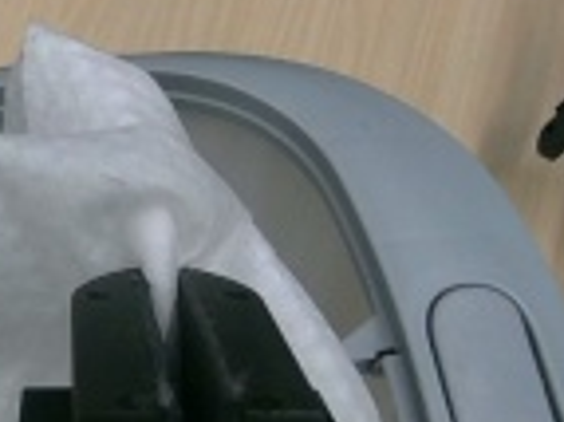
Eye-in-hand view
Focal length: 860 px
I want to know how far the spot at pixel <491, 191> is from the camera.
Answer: 8.0 in
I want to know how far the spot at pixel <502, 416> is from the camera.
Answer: 6.9 in
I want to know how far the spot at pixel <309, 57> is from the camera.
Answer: 20.4 in
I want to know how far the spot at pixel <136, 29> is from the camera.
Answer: 20.5 in
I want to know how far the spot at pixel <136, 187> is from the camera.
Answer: 4.8 in
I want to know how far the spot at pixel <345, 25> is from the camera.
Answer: 20.9 in
